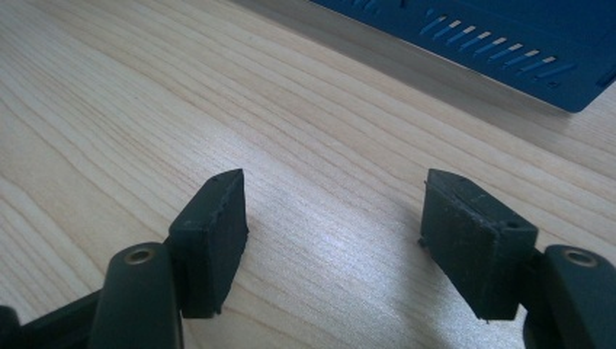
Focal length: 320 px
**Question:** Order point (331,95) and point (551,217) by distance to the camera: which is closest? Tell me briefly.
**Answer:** Point (551,217) is in front.

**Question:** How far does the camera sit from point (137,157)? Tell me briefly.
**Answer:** I'd say 0.127 m.

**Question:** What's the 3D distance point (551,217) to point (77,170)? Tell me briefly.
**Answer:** Approximately 0.179 m.

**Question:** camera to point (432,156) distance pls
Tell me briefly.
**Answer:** Depth: 0.126 m.

